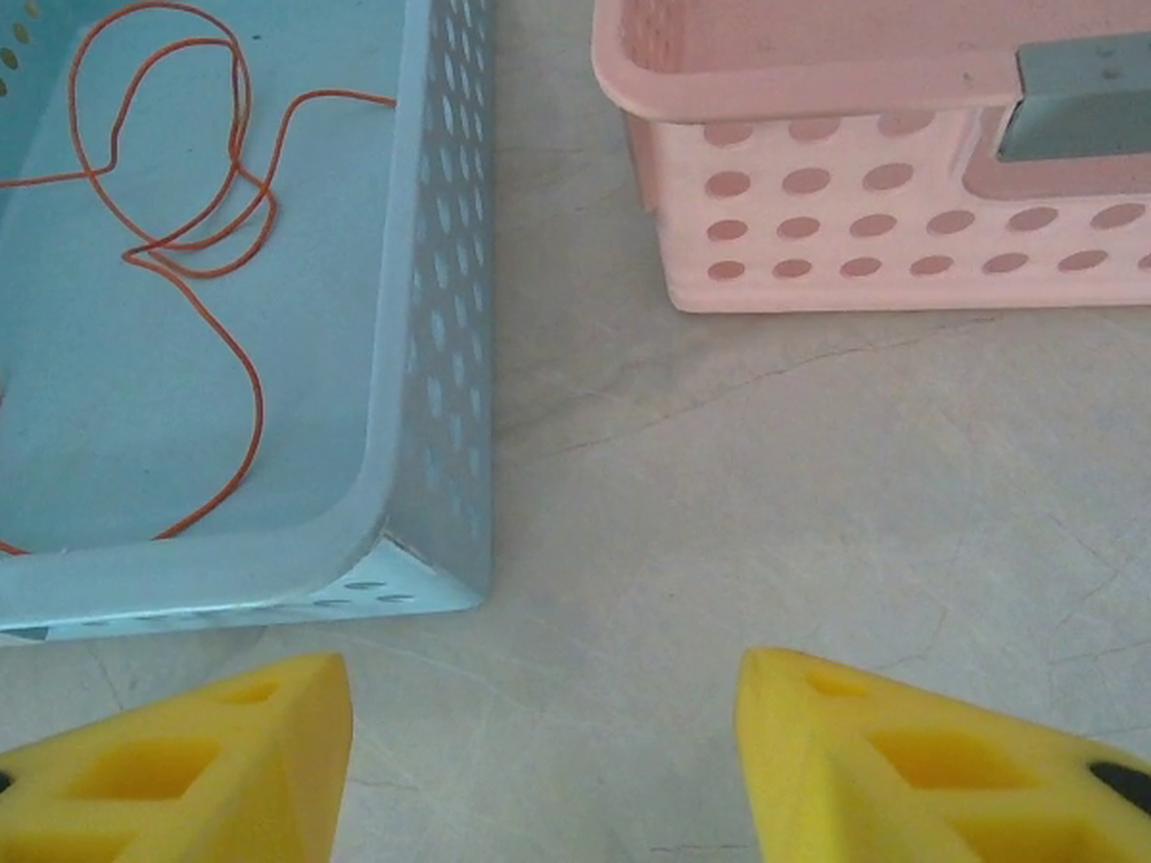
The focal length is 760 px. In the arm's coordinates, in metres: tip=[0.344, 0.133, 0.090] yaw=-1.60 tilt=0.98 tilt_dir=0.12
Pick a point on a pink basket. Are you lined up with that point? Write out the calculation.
Pink basket: at (816, 94)
Going straight down, the gripper lands at: (618, 743)
Gap right in the image ≈ 0.047 m
Gap up in the image ≈ 0.086 m
Image right, in the arm's axes = (cos(yaw), sin(yaw)) = (cos(-1.60), sin(-1.60)) = (-0.029, -1.000)
Image up, in the arm's axes = (-sin(yaw), cos(yaw)) = (1.000, -0.029)
Move = gap right * image right + gap up * image up = 0.047 * (-0.029, -1.000) + 0.086 * (1.000, -0.029) = (0.085, -0.049) m
Goal = tip + move = (0.344, 0.133) + (0.085, -0.049) = (0.429, 0.084) m
Distance to move = sqrt(0.085^2 + (-0.049)^2) = 0.098 m
Lined up (within 0.02 m)? 0.098 >= 0.02, so no
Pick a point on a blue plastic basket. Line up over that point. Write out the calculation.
Blue plastic basket: at (359, 311)
Going straight down, the gripper lands at: (618, 743)
Gap right in the image ≈ -0.068 m
Gap up in the image ≈ 0.118 m
Image right, in the arm's axes = (cos(yaw), sin(yaw)) = (cos(-1.60), sin(-1.60)) = (-0.029, -1.000)
Image up, in the arm's axes = (-sin(yaw), cos(yaw)) = (1.000, -0.029)
Move = gap right * image right + gap up * image up = -0.068 * (-0.029, -1.000) + 0.118 * (1.000, -0.029) = (0.120, 0.065) m
Goal = tip + move = (0.344, 0.133) + (0.120, 0.065) = (0.464, 0.198) m
Distance to move = sqrt(0.120^2 + 0.065^2) = 0.136 m
Lined up already (within 0.02 m)? 0.136 >= 0.02, so no
